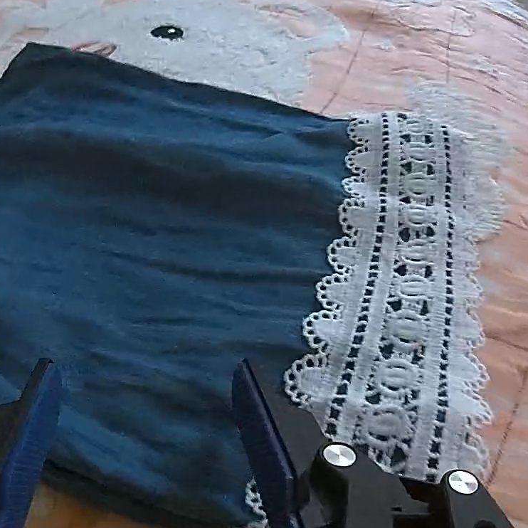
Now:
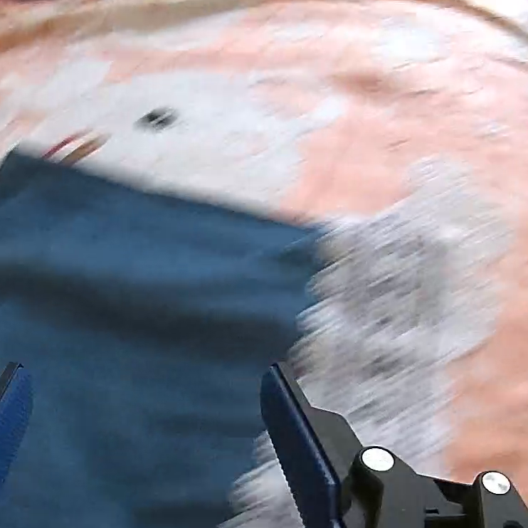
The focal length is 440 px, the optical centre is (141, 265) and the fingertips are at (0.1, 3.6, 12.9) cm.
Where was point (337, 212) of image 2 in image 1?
[354, 111]
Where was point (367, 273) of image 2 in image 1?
[393, 154]
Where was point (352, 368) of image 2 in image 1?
[386, 232]
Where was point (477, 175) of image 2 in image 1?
[476, 101]
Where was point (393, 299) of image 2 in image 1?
[419, 178]
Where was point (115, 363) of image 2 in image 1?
[149, 225]
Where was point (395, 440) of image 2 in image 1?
[428, 297]
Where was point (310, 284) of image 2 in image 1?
[343, 160]
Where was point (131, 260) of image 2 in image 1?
[159, 136]
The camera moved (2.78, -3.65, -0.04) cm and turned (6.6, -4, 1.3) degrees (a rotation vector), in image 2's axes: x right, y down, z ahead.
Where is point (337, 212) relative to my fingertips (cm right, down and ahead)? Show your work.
Match in image 1: (354, 111)
Lens distortion: too large to triangulate
Depth by eye: about 23.3 cm
Right of the camera: about 11.2 cm
Down from the camera: about -3.1 cm
Offset = (right, down, depth) - fingertips = (11.2, -3.1, 23.3) - (0.1, 3.6, 12.9) = (11.1, -6.7, 10.4) cm
Between the fingers? no
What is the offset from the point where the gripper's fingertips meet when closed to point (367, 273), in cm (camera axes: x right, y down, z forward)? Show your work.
Match in image 1: (393, 154)
Lens distortion: too large to triangulate
Depth by eye: about 17.0 cm
Right of the camera: about 9.7 cm
Down from the camera: about 0.3 cm
Offset = (right, down, depth) - fingertips = (9.7, 0.3, 17.0) - (0.1, 3.6, 12.9) = (9.6, -3.3, 4.1) cm
Between the fingers? no
